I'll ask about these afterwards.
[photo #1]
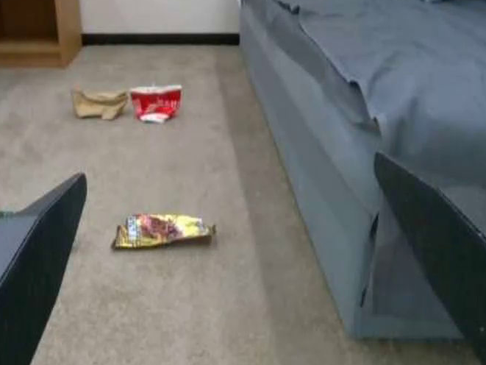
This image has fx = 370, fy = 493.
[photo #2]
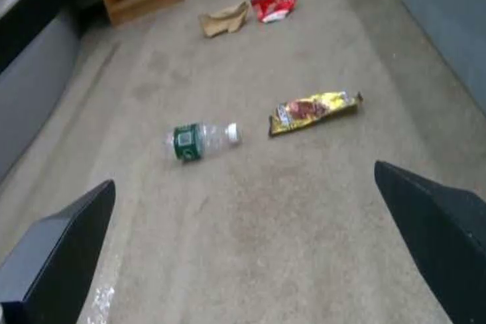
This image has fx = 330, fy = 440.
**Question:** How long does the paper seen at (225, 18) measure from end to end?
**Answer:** 17.1 centimeters

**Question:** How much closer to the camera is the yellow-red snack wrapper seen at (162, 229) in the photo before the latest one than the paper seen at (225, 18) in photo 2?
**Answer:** 46.3 centimeters

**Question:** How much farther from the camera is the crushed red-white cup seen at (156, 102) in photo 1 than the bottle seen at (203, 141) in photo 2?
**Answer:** 40.9 centimeters

